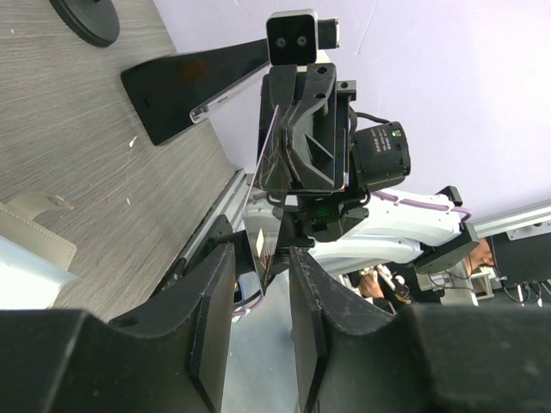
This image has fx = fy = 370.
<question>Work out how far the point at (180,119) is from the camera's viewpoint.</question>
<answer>The distance between the lens and the point at (180,119) is 50.0 centimetres.</answer>
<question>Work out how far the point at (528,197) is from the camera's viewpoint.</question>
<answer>The distance between the lens and the point at (528,197) is 79.0 centimetres.</answer>
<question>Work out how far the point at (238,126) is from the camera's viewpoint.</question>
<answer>The distance between the lens and the point at (238,126) is 77.2 centimetres.</answer>
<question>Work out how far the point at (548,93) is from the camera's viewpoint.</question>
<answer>The distance between the lens and the point at (548,93) is 69.2 centimetres.</answer>
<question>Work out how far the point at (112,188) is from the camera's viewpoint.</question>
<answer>The distance between the lens and the point at (112,188) is 40.5 centimetres.</answer>
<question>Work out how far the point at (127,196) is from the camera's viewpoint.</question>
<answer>The distance between the lens and the point at (127,196) is 42.6 centimetres.</answer>
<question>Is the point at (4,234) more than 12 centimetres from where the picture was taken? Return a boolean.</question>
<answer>true</answer>
